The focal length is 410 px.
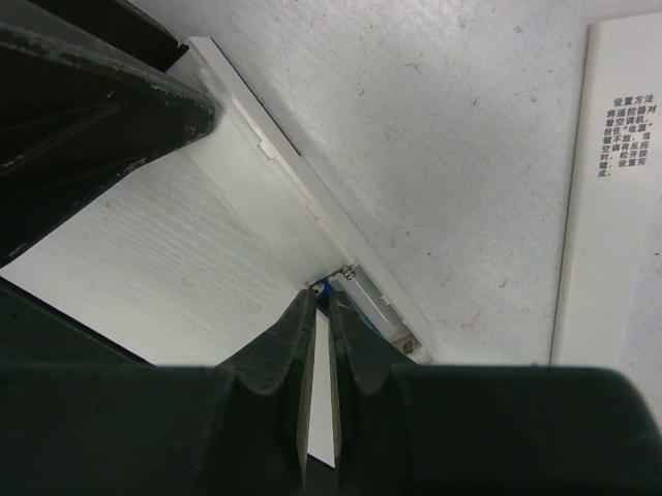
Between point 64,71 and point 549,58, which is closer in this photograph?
point 64,71

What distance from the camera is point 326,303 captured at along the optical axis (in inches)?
5.96

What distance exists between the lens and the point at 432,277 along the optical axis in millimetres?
175

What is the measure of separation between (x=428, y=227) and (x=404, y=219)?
0.41 inches

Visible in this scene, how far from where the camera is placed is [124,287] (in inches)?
7.65

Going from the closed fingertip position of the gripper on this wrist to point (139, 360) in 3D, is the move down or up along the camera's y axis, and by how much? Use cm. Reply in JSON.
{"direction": "down", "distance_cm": 4.2}

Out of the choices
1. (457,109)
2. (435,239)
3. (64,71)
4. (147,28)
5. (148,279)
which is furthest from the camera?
(148,279)

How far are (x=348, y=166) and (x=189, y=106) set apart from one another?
6.4cm

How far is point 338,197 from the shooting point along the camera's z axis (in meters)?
0.163

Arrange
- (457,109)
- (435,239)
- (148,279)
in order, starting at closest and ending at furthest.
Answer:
(457,109) → (435,239) → (148,279)

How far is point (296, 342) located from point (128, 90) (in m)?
0.072

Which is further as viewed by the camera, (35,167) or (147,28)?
(147,28)

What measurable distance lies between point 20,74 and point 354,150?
10.3cm

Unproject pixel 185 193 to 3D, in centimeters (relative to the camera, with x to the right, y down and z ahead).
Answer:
(-6.0, -2.2, 16.9)

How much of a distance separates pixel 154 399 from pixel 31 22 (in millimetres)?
76

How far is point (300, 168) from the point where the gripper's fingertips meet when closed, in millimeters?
48

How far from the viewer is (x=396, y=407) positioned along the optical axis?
0.036 meters

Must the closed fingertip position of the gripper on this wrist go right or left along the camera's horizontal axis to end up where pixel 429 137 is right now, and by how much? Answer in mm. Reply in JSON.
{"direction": "right", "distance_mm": 40}

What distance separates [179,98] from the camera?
4.33 inches

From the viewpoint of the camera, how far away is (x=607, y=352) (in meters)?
0.179

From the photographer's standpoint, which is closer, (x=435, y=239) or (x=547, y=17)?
(x=547, y=17)

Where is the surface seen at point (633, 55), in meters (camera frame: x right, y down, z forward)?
(0.096, -0.060, 0.127)

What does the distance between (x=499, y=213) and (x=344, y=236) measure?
6.2 centimetres

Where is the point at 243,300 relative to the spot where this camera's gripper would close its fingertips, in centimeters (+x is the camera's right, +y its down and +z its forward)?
(-3.7, 0.6, 4.1)

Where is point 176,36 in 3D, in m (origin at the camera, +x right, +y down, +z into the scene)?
(-0.054, -0.074, 0.142)

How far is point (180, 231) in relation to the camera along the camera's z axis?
0.582 feet

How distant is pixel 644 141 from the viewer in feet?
0.451
